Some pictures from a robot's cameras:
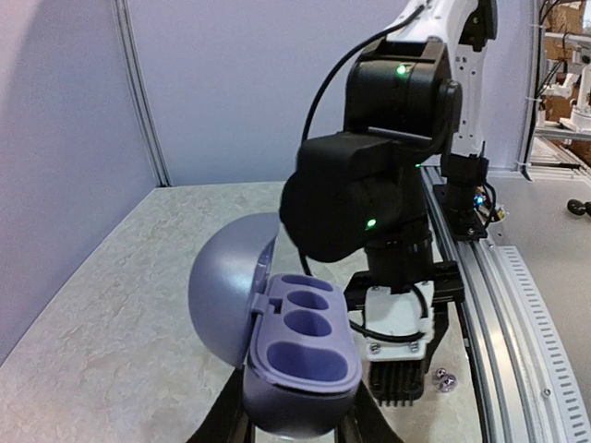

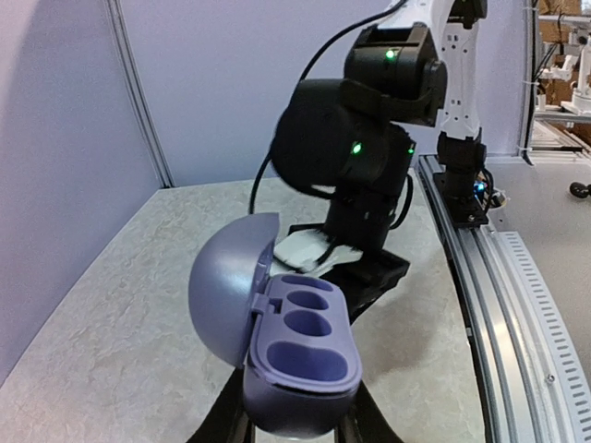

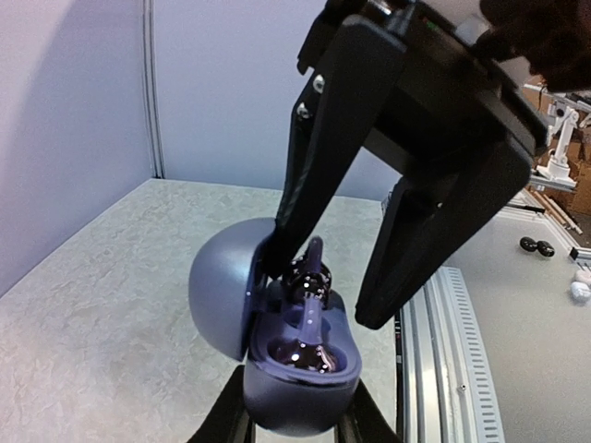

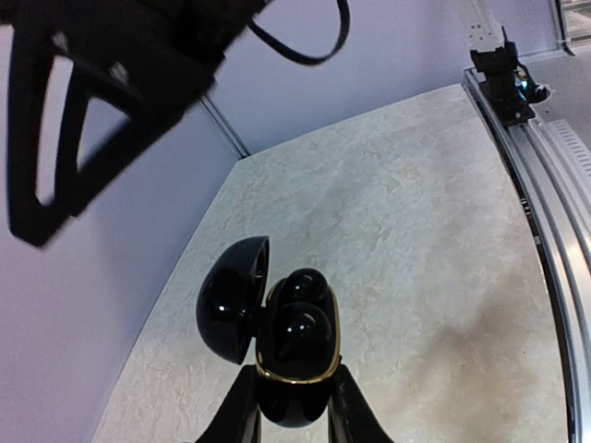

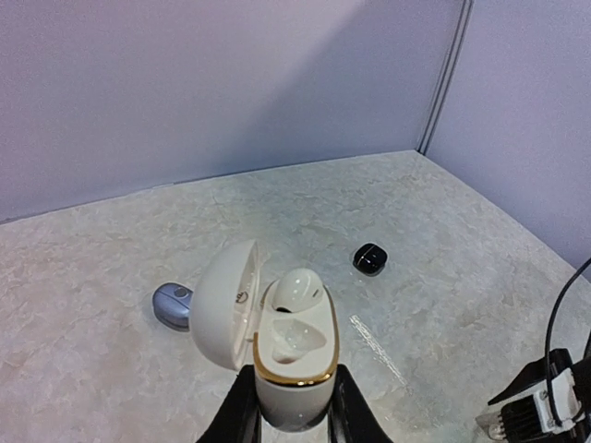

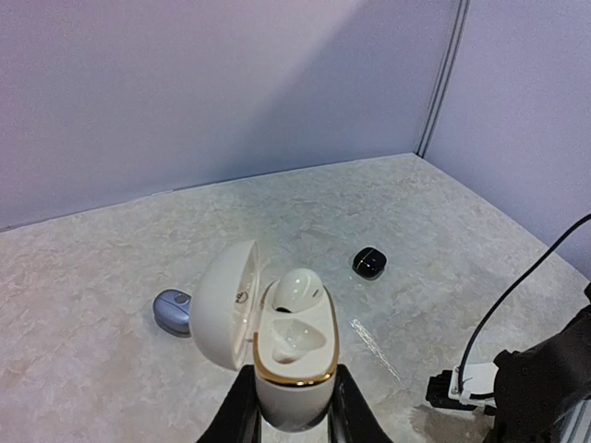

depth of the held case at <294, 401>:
69 millimetres
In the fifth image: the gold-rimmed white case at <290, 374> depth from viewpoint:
68 millimetres
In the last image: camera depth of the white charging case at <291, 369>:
69 millimetres
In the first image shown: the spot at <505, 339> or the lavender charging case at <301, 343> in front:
the lavender charging case at <301, 343>
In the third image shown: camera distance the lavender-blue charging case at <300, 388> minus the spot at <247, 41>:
-686 millimetres
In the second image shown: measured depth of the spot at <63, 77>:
522 millimetres
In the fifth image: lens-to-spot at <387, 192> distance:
678 millimetres
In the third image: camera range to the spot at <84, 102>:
613 millimetres
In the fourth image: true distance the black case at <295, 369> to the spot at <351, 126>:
750 millimetres
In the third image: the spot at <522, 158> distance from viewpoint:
83 millimetres
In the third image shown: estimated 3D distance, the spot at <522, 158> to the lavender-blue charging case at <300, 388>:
94 millimetres
